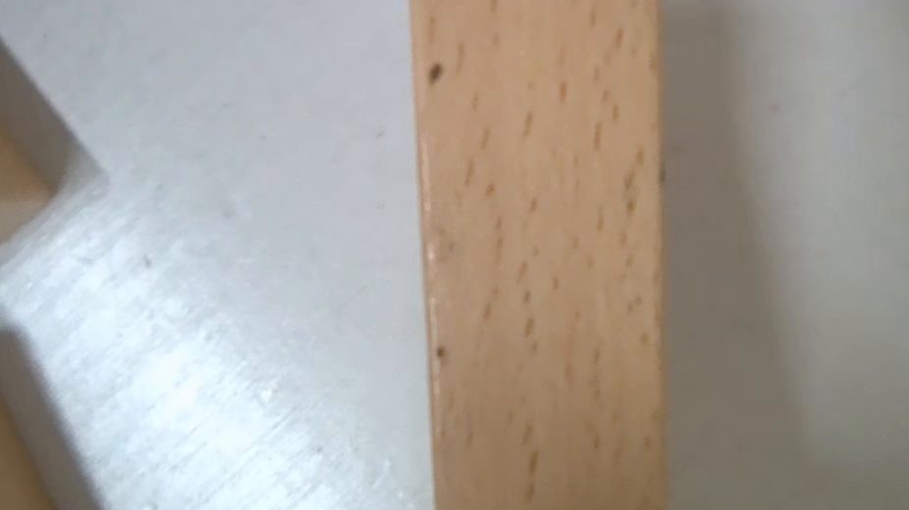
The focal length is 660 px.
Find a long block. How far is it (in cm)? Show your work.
Pixel: (534, 21)
Endpoints: (428, 324), (663, 316)
Apparent span = sqrt((663 - 428)^2 + (324 - 316)^2) = 235 px
Physical span ≈ 2.9 cm
Depth = focal length * physical span / apparent span = 660 * 2.9 / 235 = 8.1 cm
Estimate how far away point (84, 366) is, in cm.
11.6
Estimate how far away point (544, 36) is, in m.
0.080
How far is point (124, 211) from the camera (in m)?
0.113
